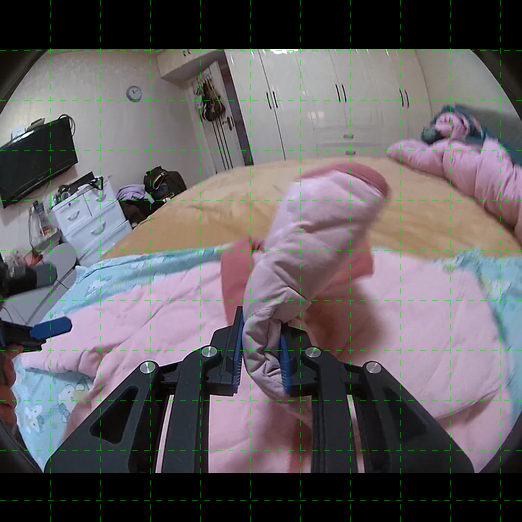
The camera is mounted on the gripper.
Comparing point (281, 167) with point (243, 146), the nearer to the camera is point (281, 167).
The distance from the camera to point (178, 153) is 2.37 m.
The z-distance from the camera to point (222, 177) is 1.26 m.
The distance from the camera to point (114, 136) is 1.34 m.
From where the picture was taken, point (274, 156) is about 2.22 m away.
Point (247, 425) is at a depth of 0.14 m.
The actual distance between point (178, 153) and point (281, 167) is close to 1.99 m.
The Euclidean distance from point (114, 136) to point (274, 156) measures 1.89 m.
